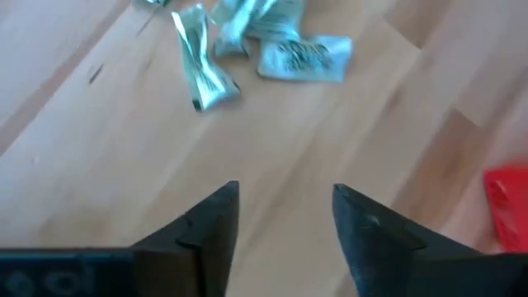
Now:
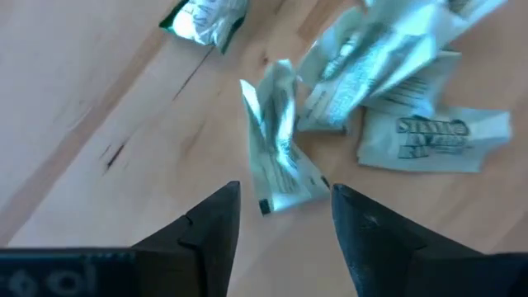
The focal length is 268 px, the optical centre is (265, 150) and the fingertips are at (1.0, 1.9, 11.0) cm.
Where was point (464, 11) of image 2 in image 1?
out of view
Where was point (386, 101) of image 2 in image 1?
[269, 33]
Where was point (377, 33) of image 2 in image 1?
out of view
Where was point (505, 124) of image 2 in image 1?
[347, 44]
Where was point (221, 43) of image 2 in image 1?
[162, 0]
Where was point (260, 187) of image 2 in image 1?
[193, 91]
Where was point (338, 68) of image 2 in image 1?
[235, 10]
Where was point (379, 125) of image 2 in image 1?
[267, 49]
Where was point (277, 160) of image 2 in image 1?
[203, 72]
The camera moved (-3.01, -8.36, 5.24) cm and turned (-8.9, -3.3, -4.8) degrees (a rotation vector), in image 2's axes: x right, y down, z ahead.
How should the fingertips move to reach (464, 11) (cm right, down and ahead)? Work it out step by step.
Match in image 1: out of view, so can't triangulate
Estimated depth ≈ 10.3 cm
Right of the camera ≈ 7.8 cm
Down from the camera ≈ -5.4 cm
Offset = (right, down, depth) - fingertips = (7.8, -5.4, 10.3) - (1.0, 1.9, 11.0) = (6.8, -7.3, -0.7) cm
Between the fingers? no
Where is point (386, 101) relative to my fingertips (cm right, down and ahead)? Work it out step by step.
Match in image 1: (269, 33)
Lens distortion: small
Corrected for the turn = (269, 33) rotated by (8.9, 3.3, 4.8) degrees = (298, -20)
Disparity in y = -20 - 101 = -121 px
Pixels from centre = -20 - 150 = -170 px
Depth = (focal length * move down - pixels from centre * move ahead) / disparity = (268 * (-8.36) - (-170) * 5.24) / (-121) = (-2240.48 - (-890.8)) / (-121) = -1349.68 / (-121) = 11.2 cm
Right of the camera = (x - centre x) * depth / focal length = (386 - 265) * 11.2 / 268 = 5.1 cm
Down from the camera = (y - centre y) * depth / focal length = (101 - 150) * 11.2 / 268 = -2.0 cm
Offset = (right, down, depth) - fingertips = (5.1, -2.0, 11.2) - (1.0, 1.9, 11.0) = (4.1, -3.9, 0.2) cm
Between the fingers? no
